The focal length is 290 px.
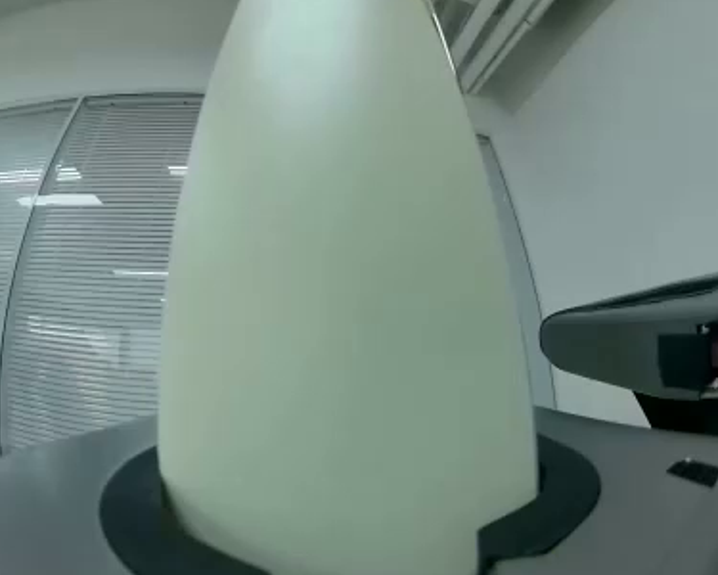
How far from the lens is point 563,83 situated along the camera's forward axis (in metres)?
1.31

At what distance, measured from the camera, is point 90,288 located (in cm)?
82.9

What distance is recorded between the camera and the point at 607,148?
1.12 meters

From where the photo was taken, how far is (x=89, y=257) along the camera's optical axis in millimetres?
845

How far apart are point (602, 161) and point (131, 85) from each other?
8.044ft

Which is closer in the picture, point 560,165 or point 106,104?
point 106,104

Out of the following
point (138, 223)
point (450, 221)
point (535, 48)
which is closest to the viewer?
point (450, 221)

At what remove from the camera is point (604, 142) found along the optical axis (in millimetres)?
1136

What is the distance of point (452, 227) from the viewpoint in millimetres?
66

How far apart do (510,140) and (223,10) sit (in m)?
2.00

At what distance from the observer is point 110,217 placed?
2.941ft

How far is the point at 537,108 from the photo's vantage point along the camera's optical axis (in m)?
1.51

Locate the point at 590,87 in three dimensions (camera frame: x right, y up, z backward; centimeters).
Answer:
(133.5, 110.6, -114.9)

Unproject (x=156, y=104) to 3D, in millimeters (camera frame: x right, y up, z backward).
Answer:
(-975, 853, -1042)

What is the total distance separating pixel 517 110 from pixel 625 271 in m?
1.32

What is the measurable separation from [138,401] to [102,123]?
124.0 centimetres

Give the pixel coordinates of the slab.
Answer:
[341, 290]

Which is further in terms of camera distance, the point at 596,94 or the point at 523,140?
the point at 523,140
